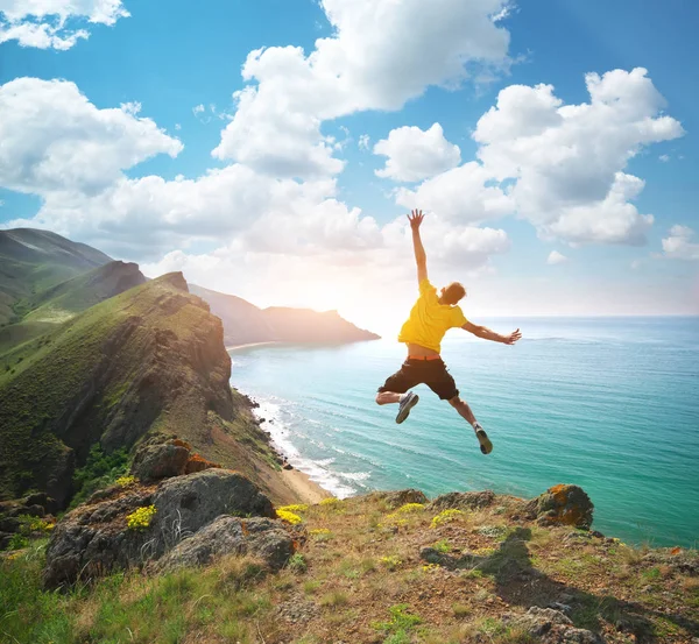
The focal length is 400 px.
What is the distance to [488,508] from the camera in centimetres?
1029

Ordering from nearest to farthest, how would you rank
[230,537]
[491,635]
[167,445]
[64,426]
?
1. [491,635]
2. [230,537]
3. [167,445]
4. [64,426]

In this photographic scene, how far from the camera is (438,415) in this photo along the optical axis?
75.5 m

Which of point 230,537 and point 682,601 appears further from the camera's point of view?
point 230,537

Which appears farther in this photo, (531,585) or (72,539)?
(72,539)

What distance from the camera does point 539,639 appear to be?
454 centimetres

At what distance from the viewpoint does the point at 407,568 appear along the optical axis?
264 inches

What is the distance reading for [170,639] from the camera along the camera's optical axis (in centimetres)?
478

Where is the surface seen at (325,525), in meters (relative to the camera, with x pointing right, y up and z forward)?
(-0.63, -5.34, 10.42)

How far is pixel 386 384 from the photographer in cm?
767

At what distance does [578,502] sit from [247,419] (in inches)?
2527

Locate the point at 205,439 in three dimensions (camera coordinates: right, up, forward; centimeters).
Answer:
(-1687, -1380, 4669)

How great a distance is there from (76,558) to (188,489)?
7.16 feet

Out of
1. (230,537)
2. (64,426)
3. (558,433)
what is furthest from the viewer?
(558,433)

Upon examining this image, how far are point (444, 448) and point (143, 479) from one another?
177ft

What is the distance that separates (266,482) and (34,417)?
2997 cm

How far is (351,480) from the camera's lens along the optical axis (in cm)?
5000

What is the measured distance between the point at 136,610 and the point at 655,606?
6.97m

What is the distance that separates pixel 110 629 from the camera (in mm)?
5047

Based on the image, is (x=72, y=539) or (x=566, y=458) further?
(x=566, y=458)

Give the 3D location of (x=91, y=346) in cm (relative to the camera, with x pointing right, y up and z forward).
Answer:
(-3864, -366, 5962)

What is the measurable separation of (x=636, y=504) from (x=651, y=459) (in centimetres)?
1406

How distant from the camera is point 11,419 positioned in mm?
46594
